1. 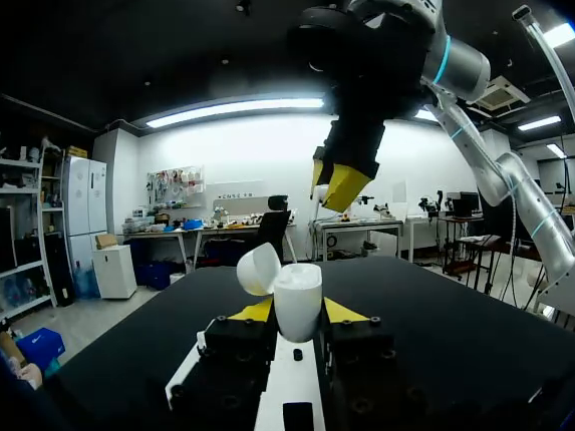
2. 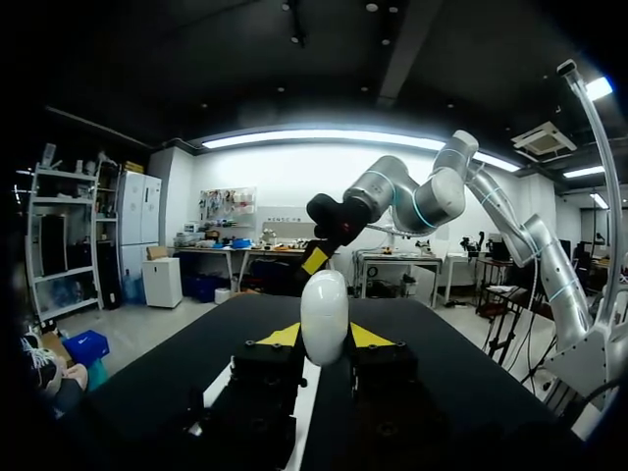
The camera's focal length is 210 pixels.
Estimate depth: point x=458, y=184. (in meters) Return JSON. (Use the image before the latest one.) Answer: {"estimate_m": 3.06}
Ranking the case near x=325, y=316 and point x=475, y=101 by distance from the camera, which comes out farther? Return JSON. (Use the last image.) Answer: {"estimate": "point x=475, y=101"}
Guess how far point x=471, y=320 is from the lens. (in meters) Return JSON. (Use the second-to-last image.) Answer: {"estimate_m": 0.20}
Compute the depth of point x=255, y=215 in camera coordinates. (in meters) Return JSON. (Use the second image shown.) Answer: {"estimate_m": 3.19}
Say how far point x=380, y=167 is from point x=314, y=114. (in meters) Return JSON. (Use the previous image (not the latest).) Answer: {"estimate_m": 1.37}
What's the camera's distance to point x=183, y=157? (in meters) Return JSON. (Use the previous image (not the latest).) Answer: {"estimate_m": 3.14}
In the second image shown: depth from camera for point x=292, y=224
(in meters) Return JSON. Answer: {"estimate_m": 3.14}
